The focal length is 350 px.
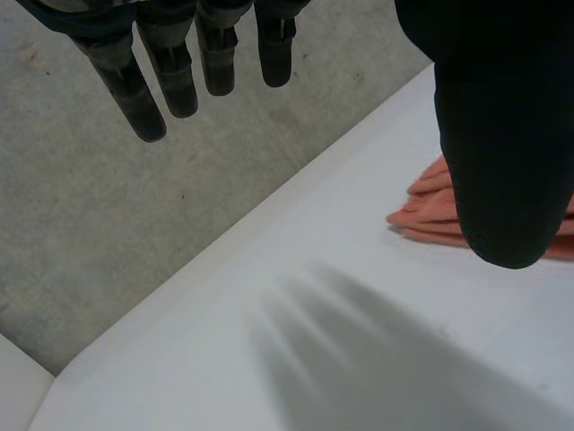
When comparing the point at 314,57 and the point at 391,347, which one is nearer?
the point at 391,347

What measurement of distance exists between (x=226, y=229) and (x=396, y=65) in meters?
0.490

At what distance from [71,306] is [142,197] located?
0.725ft

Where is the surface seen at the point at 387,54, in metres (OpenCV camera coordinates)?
(0.205, -0.340, 0.726)

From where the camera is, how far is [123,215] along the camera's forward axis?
0.602m

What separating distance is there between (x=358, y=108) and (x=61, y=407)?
27.29 inches

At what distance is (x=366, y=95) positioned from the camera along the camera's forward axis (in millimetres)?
722

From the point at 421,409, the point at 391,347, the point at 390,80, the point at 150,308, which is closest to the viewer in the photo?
the point at 421,409

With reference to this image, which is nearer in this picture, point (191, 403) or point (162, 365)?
point (191, 403)

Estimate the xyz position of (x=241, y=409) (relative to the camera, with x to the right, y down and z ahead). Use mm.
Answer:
(-30, 126, 230)

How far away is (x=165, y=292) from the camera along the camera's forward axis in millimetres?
577

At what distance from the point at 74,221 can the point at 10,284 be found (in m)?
0.139

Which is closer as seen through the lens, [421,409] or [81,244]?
[421,409]

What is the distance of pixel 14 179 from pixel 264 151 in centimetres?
40.6

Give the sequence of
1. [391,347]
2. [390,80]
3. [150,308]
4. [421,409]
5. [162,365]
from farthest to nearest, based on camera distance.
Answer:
[390,80]
[150,308]
[162,365]
[391,347]
[421,409]

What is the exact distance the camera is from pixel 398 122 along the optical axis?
0.538 metres

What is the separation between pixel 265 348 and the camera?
10.63 inches

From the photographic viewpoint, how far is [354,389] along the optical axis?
0.618 ft

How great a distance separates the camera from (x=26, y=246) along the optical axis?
56.2 cm

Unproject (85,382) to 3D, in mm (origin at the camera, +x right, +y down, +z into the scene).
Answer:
(-266, 216, 459)

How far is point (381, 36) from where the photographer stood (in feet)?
2.350

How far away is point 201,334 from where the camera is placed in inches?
14.15

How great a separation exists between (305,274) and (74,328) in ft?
1.603
